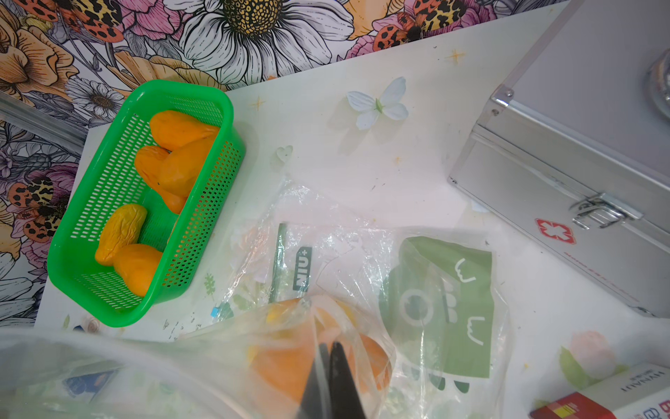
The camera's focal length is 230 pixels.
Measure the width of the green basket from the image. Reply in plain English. The green basket has a width of 25.5 cm.
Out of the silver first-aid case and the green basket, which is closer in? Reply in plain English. From the camera's viewpoint, the closer of the silver first-aid case and the green basket is the silver first-aid case.
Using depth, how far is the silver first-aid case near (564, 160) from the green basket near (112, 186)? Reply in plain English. The silver first-aid case near (564, 160) and the green basket near (112, 186) sit about 66.7 cm from each other.
